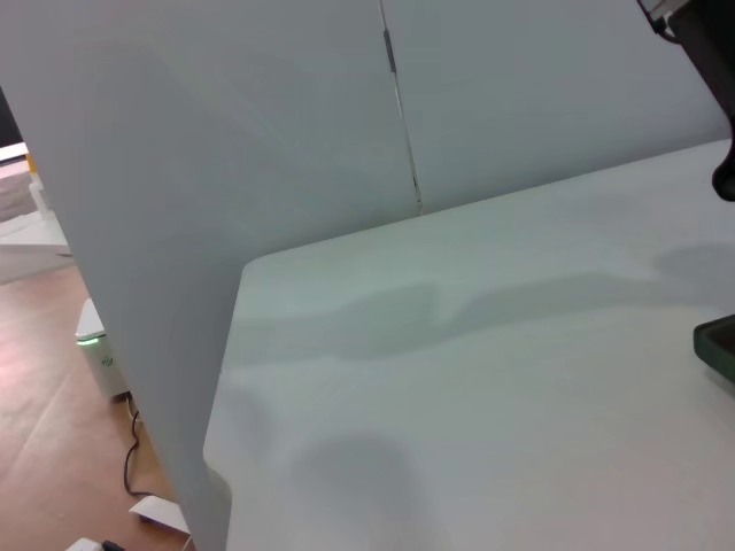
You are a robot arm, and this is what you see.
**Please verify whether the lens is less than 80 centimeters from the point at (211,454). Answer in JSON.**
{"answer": true}

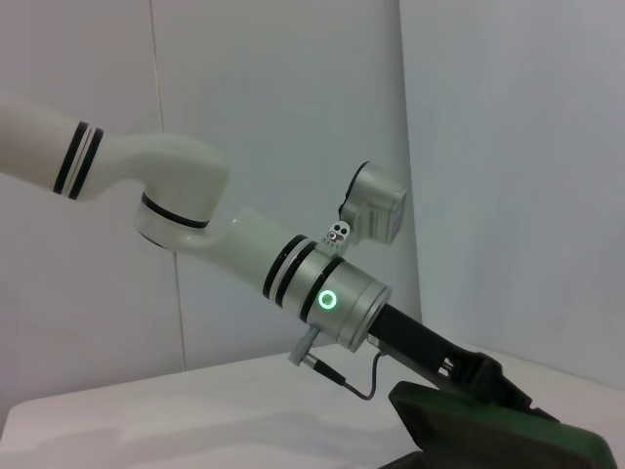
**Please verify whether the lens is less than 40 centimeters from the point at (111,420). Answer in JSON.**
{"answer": false}

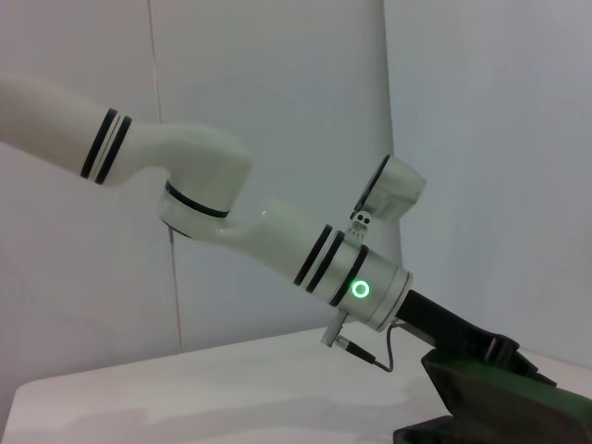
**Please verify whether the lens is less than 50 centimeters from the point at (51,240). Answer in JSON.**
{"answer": false}

